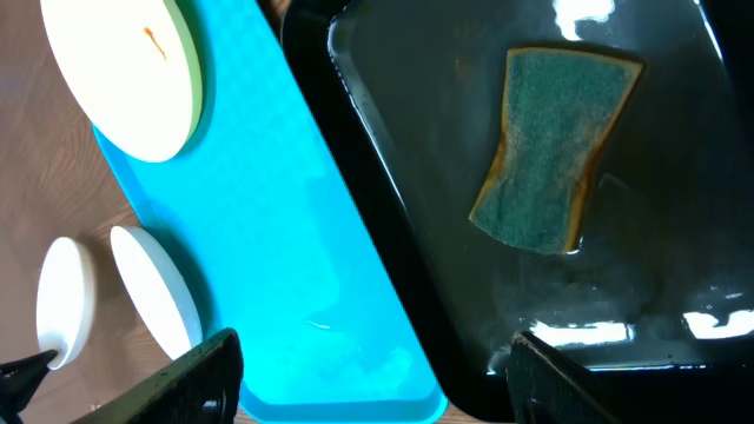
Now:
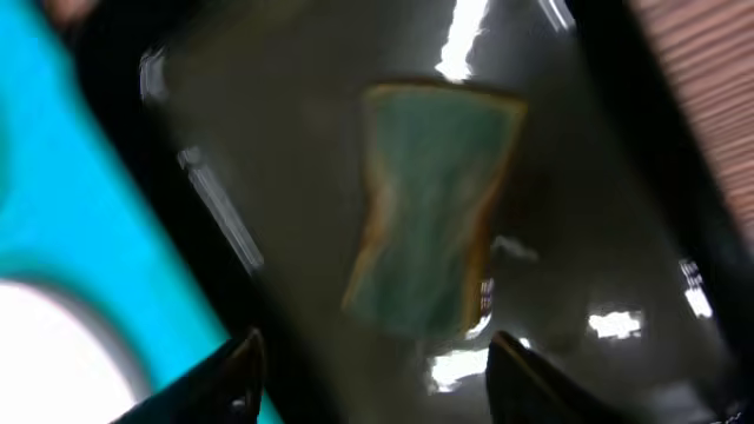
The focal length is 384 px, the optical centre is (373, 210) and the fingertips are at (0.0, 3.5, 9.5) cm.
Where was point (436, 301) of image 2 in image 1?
[544, 223]
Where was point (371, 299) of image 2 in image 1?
[490, 217]
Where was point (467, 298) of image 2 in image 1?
[570, 224]
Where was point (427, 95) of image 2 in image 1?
[559, 56]
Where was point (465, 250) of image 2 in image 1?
[575, 183]
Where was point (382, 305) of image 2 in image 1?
[497, 222]
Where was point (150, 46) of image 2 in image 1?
[334, 17]
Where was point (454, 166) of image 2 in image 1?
[574, 113]
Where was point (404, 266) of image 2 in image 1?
[521, 193]
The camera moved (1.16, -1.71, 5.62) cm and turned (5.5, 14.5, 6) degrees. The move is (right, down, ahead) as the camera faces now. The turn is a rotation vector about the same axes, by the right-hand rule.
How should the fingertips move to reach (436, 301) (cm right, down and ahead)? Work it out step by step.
In image 1: (544, 223)
Lens distortion: small
Corrected for the turn = (544, 223) rotated by (-5.5, -14.5, -6) degrees = (440, 246)
Shift in y = 246 - 301 = -55 px
Pixels from centre = 246 - 210 = 36 px
Depth = (focal length · move down - pixels from centre · move ahead) / shift = (384 · (-1.71) - 36 · 5.62) / (-55) = (-656.64 - 202.32) / (-55) = -858.96 / (-55) = 15.6 cm
Right of the camera = (x - centre x) · depth / focal length = (436 - 373) · 15.6 / 384 = 2.6 cm
Down from the camera = (y - centre y) · depth / focal length = (301 - 210) · 15.6 / 384 = 3.7 cm
Offset = (right, down, depth) - fingertips = (2.6, 3.7, 15.6) - (0.0, 3.5, 9.5) = (2.6, 0.2, 6.1) cm
Is that point where the fingertips would close? no
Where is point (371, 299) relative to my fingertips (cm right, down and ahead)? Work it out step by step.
In image 1: (490, 217)
Lens distortion: small
Corrected for the turn = (490, 217) rotated by (-5.5, -14.5, -6) degrees = (392, 246)
Shift in y = 246 - 299 = -53 px
Pixels from centre = 246 - 210 = 36 px
Depth = (focal length · move down - pixels from centre · move ahead) / shift = (384 · (-1.71) - 36 · 5.62) / (-53) = (-656.64 - 202.32) / (-53) = -858.96 / (-53) = 16.2 cm
Right of the camera = (x - centre x) · depth / focal length = (371 - 373) · 16.2 / 384 = -0.1 cm
Down from the camera = (y - centre y) · depth / focal length = (299 - 210) · 16.2 / 384 = 3.8 cm
Offset = (right, down, depth) - fingertips = (-0.1, 3.8, 16.2) - (0.0, 3.5, 9.5) = (-0.1, 0.3, 6.7) cm
Is that point where the fingertips would close? no
